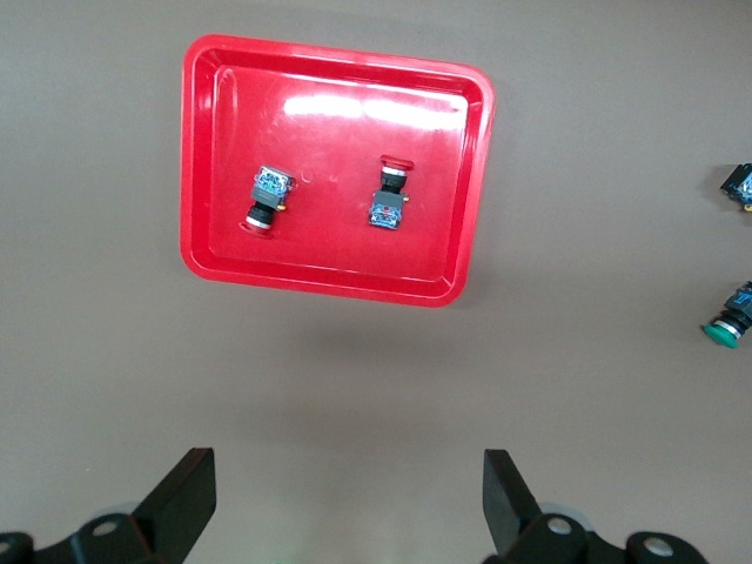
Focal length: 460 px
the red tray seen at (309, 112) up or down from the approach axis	up
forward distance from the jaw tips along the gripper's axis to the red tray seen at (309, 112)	37 cm
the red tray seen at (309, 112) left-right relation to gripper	left
